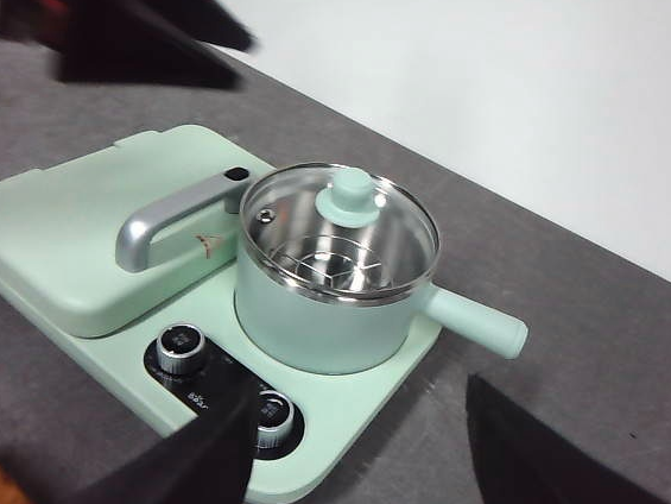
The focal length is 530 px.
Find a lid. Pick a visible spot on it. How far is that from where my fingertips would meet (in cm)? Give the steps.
Where the fingertips would meet: at (366, 395), depth ≈ 12.3 cm
Lid: at (333, 251), depth ≈ 46.9 cm
Forward = object depth - fingertip depth = 46.9 - 12.3 = 34.6 cm
Right of the fingertips ≈ -2.7 cm
Down from the fingertips ≈ -4.3 cm
Straight-line distance = sqrt(forward^2 + right^2 + down^2) = sqrt(34.6^2 + (-2.7)^2 + (-4.3)^2) = 35.0 cm
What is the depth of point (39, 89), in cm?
72.7
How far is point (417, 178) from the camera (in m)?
0.769
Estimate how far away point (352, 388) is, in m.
0.412
